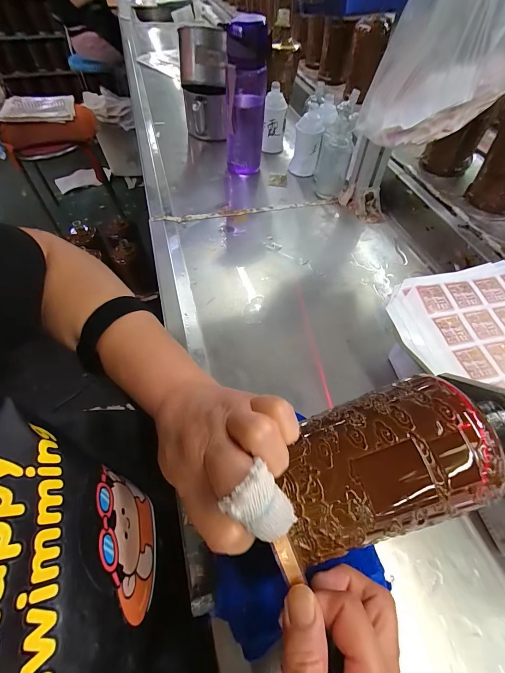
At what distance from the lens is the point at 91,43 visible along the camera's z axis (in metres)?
1.570

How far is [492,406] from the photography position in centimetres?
22.2

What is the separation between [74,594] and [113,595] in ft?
0.111

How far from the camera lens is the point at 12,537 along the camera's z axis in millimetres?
163

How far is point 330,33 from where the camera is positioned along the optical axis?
2.595 ft

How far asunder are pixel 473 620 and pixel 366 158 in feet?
1.970

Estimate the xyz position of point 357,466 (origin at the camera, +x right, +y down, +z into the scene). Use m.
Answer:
(0.063, 0.079, 0.186)

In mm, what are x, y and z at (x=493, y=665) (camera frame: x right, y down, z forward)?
(180, 246, 229)

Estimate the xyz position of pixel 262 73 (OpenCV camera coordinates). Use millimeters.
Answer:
(16, -434, 507)

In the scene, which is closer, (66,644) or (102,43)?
(66,644)

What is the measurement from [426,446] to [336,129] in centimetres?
57.7

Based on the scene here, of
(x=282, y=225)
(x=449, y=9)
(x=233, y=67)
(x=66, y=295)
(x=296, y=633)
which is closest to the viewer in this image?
(x=296, y=633)

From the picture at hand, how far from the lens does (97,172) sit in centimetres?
172.7

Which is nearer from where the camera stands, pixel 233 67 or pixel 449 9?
pixel 449 9

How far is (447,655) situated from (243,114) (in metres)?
0.735

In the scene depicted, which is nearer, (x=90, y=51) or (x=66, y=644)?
(x=66, y=644)

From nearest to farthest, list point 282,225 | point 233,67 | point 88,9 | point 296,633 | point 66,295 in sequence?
point 296,633 → point 66,295 → point 233,67 → point 282,225 → point 88,9

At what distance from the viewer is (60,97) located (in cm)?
127.7

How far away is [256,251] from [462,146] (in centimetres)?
42.0

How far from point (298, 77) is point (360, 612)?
1.108 metres

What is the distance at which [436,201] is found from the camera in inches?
21.04

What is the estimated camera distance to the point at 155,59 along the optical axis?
96.4 centimetres

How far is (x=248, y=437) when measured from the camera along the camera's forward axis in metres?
0.161
